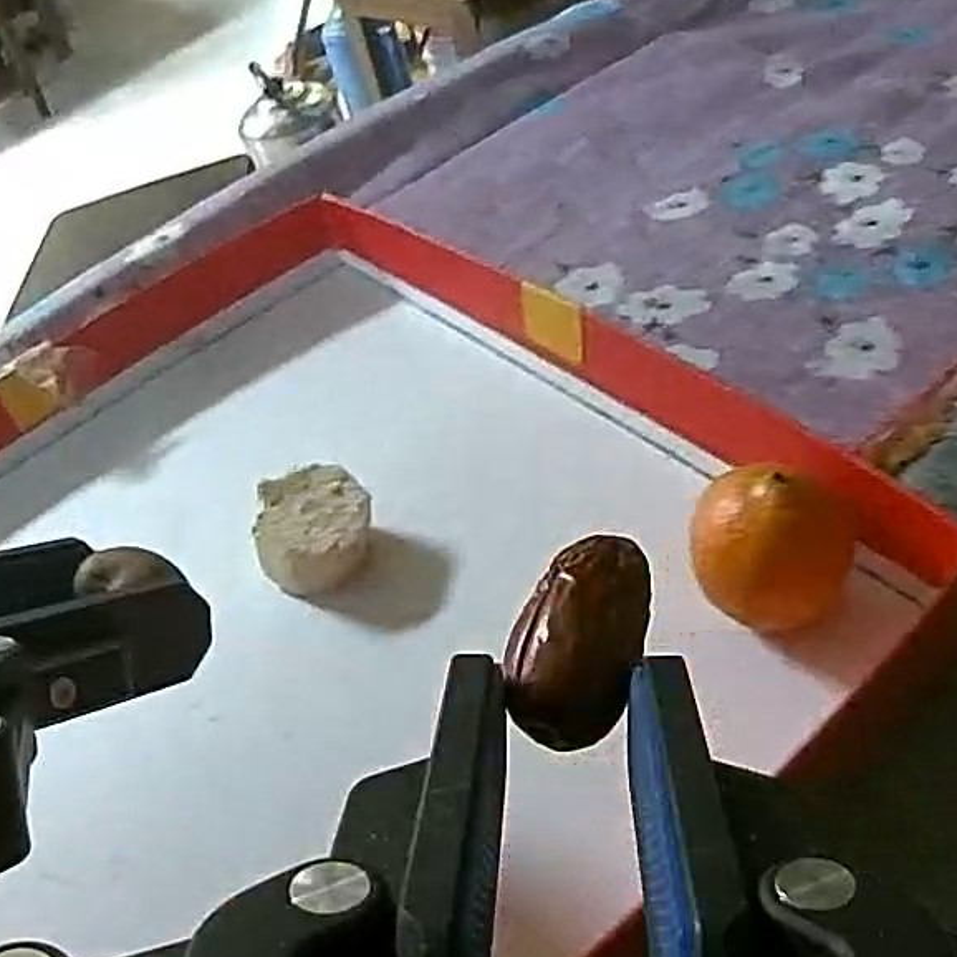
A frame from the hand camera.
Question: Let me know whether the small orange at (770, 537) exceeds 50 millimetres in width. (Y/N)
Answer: N

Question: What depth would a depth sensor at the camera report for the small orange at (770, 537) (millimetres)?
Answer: 193 millimetres

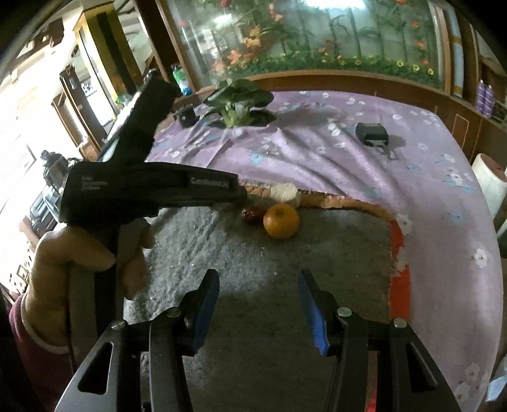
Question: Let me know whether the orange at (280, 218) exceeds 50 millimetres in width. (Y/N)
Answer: N

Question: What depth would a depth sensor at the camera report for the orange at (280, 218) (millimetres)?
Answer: 173 millimetres

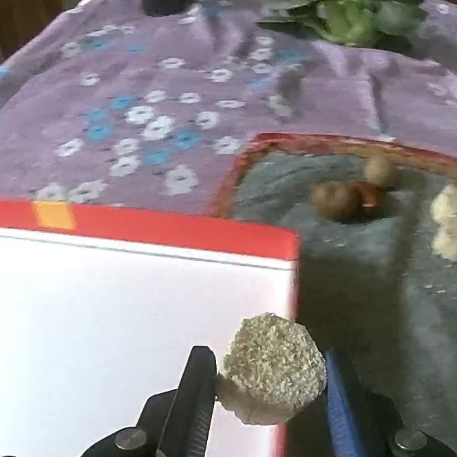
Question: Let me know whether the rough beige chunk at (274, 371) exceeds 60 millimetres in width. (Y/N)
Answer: N

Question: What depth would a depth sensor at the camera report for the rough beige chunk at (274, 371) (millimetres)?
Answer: 111 millimetres

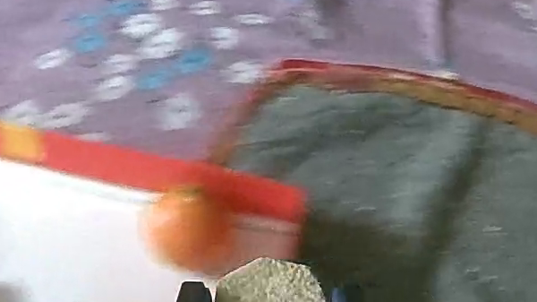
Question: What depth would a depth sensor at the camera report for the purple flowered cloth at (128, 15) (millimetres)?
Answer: 349 millimetres

